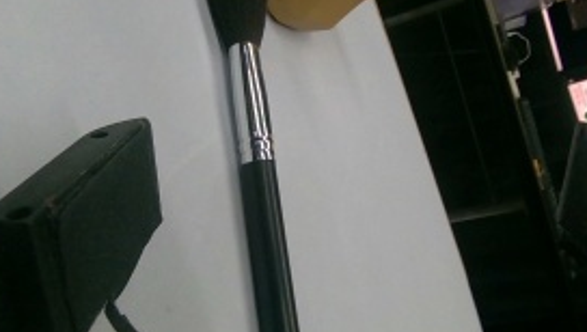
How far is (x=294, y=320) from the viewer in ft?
0.517

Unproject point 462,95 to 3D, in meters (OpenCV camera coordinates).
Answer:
(0.605, -0.250, 1.626)

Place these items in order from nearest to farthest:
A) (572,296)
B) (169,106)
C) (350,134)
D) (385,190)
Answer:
(169,106) < (350,134) < (385,190) < (572,296)

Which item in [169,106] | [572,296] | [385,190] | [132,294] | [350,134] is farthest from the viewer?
[572,296]

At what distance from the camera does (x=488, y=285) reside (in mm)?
1910

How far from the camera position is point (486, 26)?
1.048 metres

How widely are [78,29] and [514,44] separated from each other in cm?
166.0

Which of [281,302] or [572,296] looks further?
[572,296]

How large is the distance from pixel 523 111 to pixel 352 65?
1.234m

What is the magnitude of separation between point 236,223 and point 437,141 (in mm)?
1627

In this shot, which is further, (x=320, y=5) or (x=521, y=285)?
(x=521, y=285)

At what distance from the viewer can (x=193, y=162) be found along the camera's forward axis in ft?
0.503

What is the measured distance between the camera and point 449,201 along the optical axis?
170.8 cm

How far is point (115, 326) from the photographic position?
0.115m

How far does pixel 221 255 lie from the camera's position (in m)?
0.155

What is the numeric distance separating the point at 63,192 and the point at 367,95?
0.270 meters

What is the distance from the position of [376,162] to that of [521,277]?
6.005ft

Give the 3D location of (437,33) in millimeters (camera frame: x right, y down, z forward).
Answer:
(509, -470, 1605)

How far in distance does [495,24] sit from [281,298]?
1.242m

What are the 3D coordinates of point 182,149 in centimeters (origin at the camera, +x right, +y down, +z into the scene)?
(-3.5, -0.5, 15.0)

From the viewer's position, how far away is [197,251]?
0.146 m

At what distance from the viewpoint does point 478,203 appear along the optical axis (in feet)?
5.457
